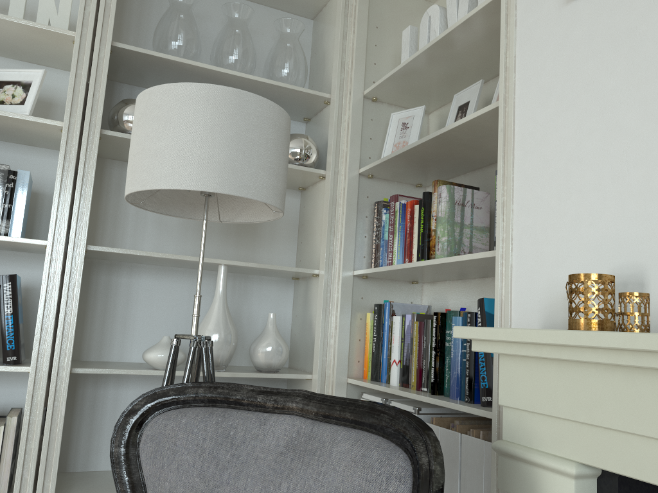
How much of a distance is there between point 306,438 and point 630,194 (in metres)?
0.79

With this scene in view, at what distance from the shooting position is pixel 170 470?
1220 millimetres

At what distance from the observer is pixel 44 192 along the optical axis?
2183 millimetres

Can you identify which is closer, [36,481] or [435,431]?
[435,431]

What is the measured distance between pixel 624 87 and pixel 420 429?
2.52 feet

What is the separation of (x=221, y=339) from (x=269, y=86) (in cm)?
102

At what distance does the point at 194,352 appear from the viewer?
146cm

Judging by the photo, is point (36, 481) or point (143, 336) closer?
point (36, 481)

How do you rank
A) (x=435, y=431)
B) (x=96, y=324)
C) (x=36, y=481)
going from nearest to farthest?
(x=435, y=431), (x=36, y=481), (x=96, y=324)

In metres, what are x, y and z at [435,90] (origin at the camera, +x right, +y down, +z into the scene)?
(0.42, -0.61, 2.23)

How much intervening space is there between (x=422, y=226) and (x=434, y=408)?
1.95 ft

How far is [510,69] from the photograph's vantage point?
143 centimetres

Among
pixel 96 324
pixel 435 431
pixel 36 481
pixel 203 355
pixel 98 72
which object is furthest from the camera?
pixel 96 324

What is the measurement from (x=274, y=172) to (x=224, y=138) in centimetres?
16

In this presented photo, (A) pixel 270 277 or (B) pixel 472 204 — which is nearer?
(B) pixel 472 204

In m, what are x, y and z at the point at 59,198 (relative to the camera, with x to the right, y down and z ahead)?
(-0.88, -0.16, 1.86)

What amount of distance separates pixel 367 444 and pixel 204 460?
0.37 meters

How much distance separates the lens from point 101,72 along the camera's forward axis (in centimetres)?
196

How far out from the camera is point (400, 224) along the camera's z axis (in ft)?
6.84

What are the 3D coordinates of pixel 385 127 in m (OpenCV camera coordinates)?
(0.24, -0.50, 2.37)

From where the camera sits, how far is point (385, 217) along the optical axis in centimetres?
220

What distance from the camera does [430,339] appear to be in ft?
5.98

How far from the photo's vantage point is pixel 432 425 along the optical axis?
1649 millimetres
